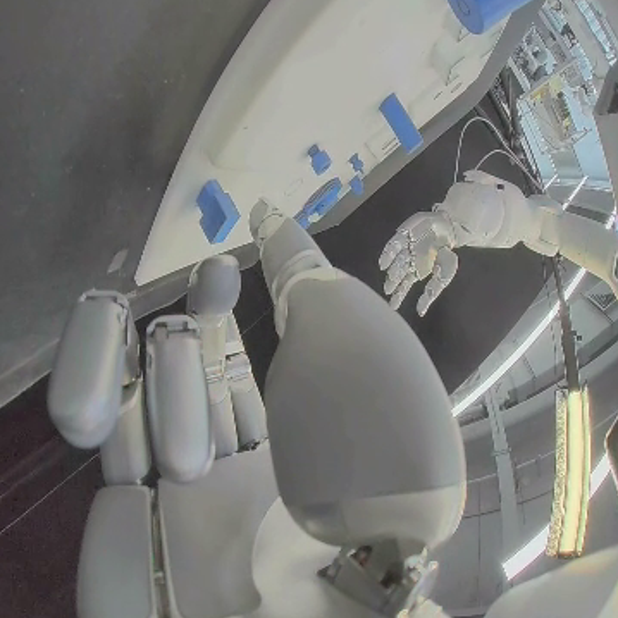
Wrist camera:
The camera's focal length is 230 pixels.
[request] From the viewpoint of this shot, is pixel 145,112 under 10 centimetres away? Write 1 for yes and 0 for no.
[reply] 1
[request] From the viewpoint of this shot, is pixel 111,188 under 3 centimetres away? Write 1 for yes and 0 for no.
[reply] 0
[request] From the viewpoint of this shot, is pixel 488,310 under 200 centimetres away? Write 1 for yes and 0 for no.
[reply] 1
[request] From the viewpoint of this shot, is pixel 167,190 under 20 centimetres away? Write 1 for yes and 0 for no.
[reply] 1
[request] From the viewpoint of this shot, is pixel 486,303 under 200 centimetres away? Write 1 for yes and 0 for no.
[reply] 1
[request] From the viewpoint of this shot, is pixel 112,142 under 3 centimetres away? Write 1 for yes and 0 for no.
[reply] 0
